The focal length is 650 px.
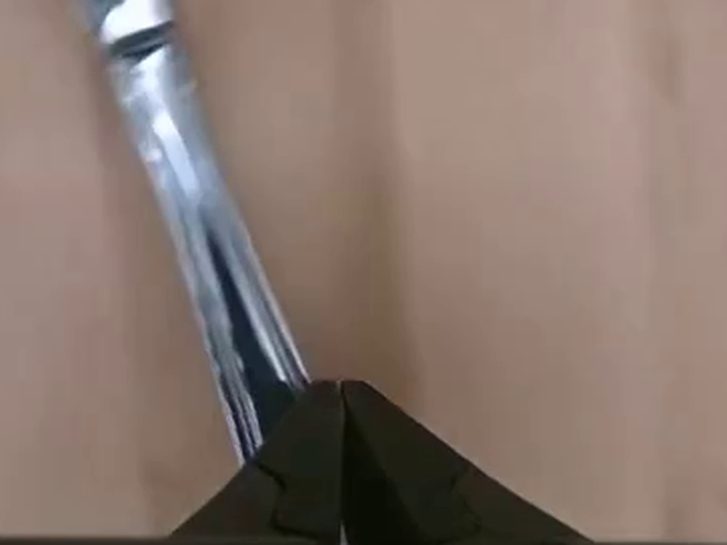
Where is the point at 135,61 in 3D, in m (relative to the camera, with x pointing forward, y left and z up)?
(0.108, 0.039, 0.036)

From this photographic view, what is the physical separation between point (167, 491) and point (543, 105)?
3.72 inches

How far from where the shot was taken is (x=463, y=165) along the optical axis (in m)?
0.115

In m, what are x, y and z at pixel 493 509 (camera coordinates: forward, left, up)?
(0.065, -0.013, -0.023)

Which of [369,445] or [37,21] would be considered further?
[37,21]

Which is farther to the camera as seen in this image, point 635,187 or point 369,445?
point 635,187

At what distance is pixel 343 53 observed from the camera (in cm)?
11.2

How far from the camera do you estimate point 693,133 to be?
0.117 m

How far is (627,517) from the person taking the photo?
11.9 cm

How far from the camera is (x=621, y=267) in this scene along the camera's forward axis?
11.7 centimetres

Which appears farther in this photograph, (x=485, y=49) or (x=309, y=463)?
(x=485, y=49)

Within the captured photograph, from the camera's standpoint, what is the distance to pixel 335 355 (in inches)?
4.51

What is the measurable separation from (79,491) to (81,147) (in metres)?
0.062

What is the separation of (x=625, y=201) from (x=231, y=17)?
74mm

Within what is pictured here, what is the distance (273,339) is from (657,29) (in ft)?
0.272

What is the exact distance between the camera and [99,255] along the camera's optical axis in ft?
0.362

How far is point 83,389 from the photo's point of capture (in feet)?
0.365

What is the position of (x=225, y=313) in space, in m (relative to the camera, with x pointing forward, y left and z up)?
(0.111, 0.024, -0.007)

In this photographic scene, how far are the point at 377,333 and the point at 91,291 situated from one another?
0.051 m

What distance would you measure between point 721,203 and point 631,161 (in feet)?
0.055

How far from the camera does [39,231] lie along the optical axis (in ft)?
0.359
